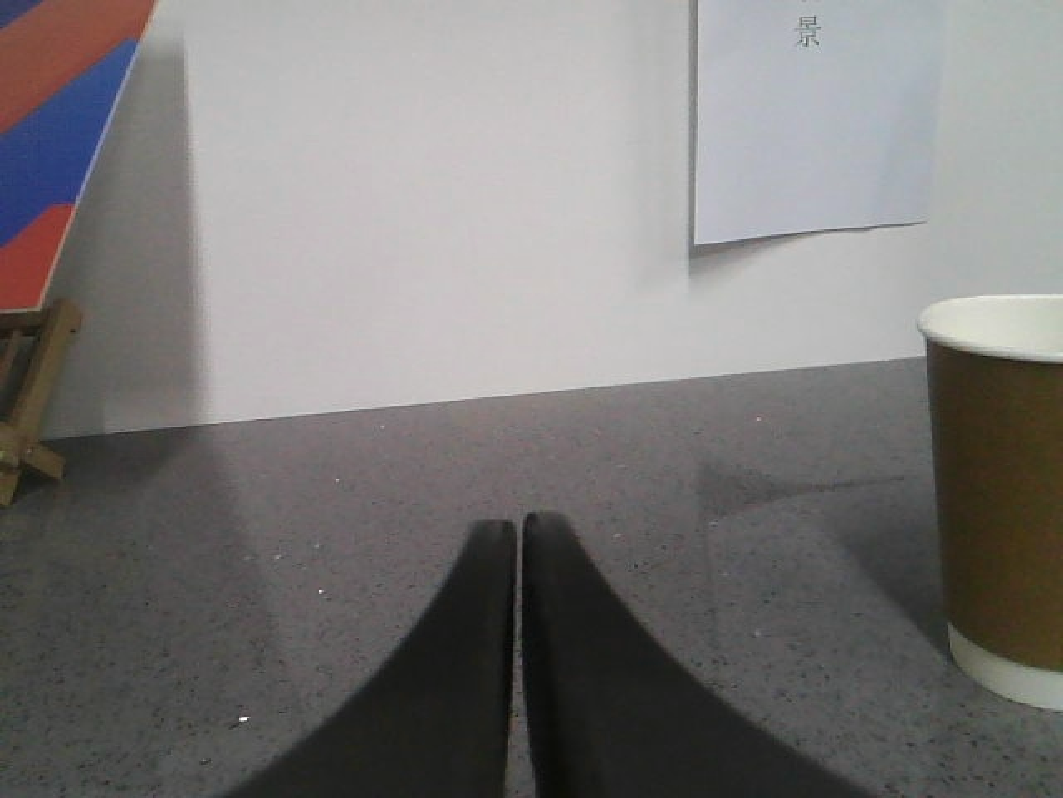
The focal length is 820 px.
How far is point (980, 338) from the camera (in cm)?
31.8
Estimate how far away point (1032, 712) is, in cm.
28.1
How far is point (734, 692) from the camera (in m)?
0.305
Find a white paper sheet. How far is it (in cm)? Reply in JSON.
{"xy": [813, 117], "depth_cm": 62.8}
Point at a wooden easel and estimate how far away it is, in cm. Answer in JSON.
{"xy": [32, 399], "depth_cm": 58.7}
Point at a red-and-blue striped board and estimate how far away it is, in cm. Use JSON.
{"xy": [58, 117], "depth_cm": 48.4}
